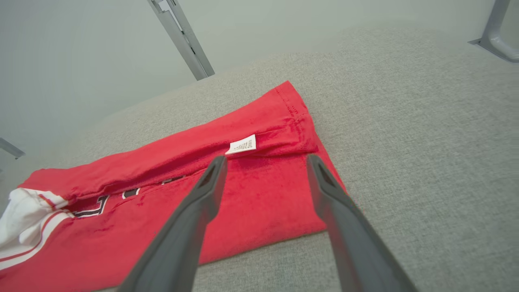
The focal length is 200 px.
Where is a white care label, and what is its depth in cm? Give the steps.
Pixel: (244, 145)
Edge pixels: (229, 146), (256, 141)
Apparent size = √((256 - 229)² + (146 - 141)²) = 27 px
True size ≈ 2.6 cm
Distance = focal length · true size / apparent size = 200 · 2.6 / 27 = 19.3 cm
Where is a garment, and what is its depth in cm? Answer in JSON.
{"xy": [101, 204], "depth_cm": 22.1}
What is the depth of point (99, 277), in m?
0.17
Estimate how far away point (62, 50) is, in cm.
61.5
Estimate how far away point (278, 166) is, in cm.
18.5
